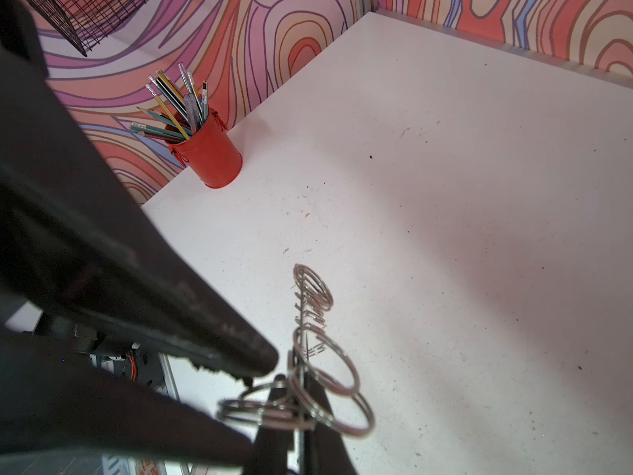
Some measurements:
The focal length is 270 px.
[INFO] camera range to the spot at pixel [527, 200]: 35.2 cm
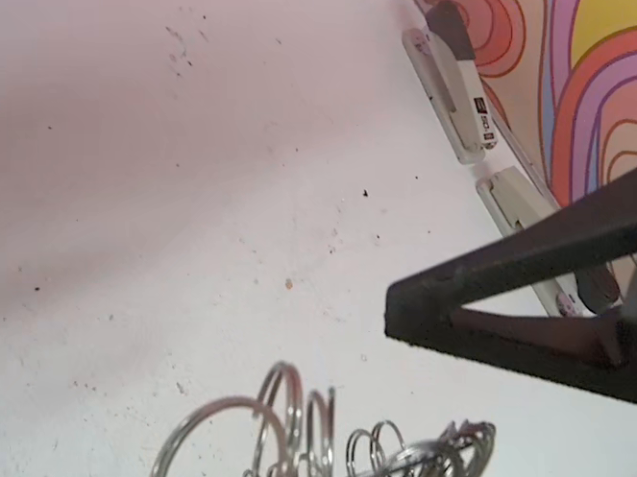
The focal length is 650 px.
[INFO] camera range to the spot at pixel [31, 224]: 42.7 cm
